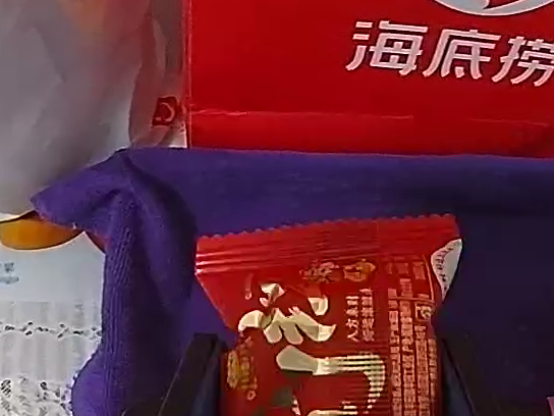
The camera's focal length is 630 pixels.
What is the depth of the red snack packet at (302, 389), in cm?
11.0
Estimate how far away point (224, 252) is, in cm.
12.6
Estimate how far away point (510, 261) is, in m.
0.301
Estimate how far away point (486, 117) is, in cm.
29.2
